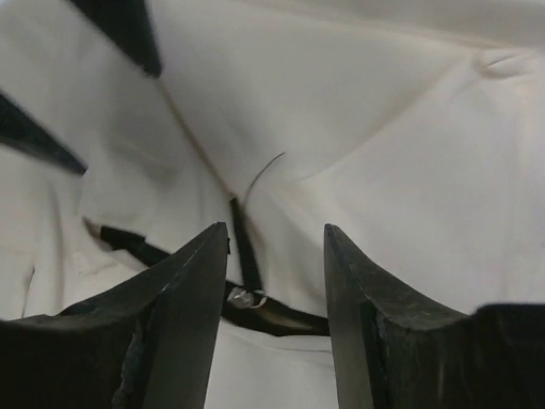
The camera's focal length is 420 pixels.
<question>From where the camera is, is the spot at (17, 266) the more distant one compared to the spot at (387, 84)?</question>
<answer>Yes</answer>
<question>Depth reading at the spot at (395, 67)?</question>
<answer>0.210 m</answer>
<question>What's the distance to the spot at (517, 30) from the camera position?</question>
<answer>0.204 m</answer>
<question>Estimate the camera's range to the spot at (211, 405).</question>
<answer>0.233 m</answer>
